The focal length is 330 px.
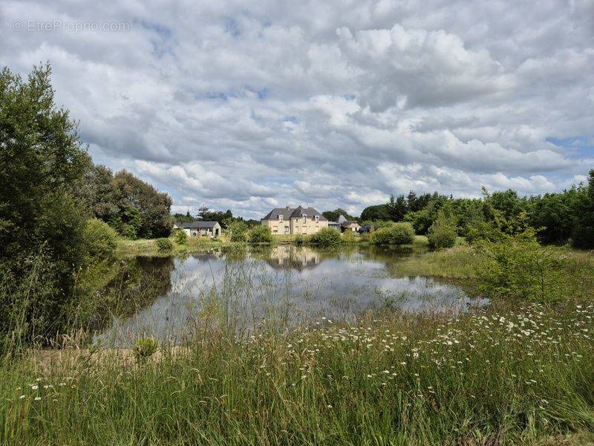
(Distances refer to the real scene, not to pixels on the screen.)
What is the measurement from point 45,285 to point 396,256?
34.3 m

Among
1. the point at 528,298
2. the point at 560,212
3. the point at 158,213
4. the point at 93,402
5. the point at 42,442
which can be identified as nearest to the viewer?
the point at 42,442

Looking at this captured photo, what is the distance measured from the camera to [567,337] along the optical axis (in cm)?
522

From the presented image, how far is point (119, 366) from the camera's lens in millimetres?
3871

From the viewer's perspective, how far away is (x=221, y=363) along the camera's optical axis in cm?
363

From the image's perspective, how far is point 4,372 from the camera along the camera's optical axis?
3.52 m

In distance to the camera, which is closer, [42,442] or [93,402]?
[42,442]

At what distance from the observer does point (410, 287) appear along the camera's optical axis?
19.7 metres

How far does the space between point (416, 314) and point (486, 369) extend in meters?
8.14

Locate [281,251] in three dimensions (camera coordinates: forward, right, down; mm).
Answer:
(11812, -566, 1014)

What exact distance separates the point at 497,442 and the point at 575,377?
1.71 meters

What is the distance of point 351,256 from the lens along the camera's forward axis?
41406 millimetres

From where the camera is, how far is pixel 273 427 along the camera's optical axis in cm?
293

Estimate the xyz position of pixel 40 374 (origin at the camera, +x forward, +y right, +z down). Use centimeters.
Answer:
(376, -289, 170)

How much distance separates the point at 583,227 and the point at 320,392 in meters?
42.9

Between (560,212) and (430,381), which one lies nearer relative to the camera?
(430,381)

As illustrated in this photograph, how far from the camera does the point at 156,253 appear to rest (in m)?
44.1

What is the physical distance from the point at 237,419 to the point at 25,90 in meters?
14.5

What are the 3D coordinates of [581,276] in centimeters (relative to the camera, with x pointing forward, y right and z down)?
(1304, 1115, 208)

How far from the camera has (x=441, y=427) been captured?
297 cm

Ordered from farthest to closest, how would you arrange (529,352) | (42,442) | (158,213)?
(158,213) > (529,352) > (42,442)

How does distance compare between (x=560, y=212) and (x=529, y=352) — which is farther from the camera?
(x=560, y=212)

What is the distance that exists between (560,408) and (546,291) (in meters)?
8.84
